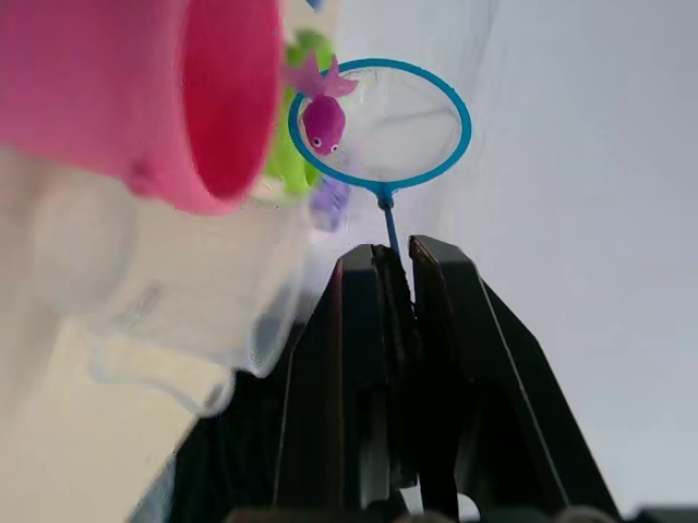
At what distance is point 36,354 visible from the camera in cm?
22.3

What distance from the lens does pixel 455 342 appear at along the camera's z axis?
6.1 centimetres

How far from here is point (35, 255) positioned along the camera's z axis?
0.657 ft

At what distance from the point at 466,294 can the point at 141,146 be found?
4.04 inches

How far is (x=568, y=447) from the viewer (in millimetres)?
58

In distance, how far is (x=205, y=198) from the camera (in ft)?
0.494

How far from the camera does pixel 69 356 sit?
243mm

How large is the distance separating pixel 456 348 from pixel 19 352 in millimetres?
240

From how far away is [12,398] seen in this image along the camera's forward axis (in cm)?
21.9

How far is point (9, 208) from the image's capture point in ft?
0.591

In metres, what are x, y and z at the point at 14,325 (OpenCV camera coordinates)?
(-0.162, 0.032, 0.204)

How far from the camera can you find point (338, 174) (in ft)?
0.499

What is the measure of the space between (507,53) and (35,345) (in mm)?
602

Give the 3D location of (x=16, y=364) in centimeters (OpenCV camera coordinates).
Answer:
(-16.9, 5.4, 21.4)

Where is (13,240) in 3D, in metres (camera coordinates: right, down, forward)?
(-0.149, -0.008, 0.187)

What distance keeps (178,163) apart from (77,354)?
0.601 feet
